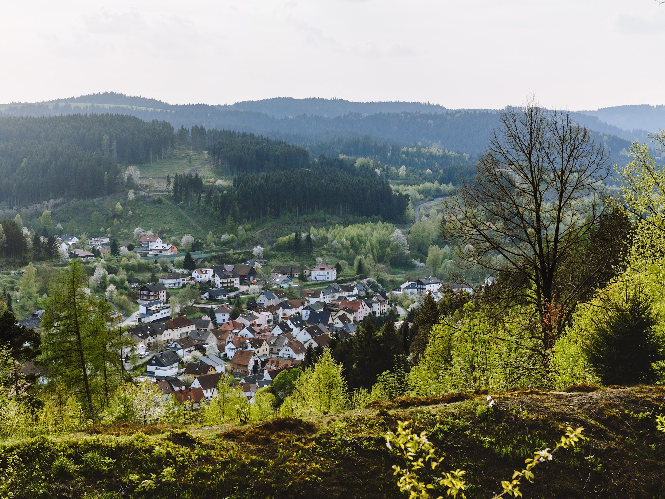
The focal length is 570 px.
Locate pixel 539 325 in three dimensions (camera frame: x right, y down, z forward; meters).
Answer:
(6.39, 2.43, 19.67)

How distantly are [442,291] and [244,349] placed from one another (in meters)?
33.1

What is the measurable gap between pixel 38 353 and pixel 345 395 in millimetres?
20143

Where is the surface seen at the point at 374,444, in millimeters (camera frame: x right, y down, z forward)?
(720, 3705, 11124)

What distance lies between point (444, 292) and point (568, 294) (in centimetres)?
2742

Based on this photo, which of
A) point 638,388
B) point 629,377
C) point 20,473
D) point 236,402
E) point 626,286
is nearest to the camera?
point 20,473

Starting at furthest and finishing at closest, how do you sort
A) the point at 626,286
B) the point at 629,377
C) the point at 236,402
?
the point at 236,402 → the point at 626,286 → the point at 629,377

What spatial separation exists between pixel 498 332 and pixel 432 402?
11685 millimetres

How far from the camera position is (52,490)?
352 inches

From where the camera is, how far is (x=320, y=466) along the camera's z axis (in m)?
10.5

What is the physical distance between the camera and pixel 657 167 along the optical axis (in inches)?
940

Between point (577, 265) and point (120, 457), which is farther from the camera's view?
point (577, 265)

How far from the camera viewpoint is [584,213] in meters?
20.1

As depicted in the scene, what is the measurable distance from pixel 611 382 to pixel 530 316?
4.23 meters

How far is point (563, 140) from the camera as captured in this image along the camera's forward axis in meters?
17.9

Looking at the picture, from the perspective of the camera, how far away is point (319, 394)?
32.2 m

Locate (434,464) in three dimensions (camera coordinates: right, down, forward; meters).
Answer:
(0.71, 1.59, 4.38)

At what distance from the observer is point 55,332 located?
2110cm

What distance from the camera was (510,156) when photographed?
61.2ft

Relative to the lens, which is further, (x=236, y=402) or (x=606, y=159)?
(x=236, y=402)

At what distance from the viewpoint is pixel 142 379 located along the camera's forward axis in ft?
170

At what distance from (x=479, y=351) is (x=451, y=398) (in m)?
10.7
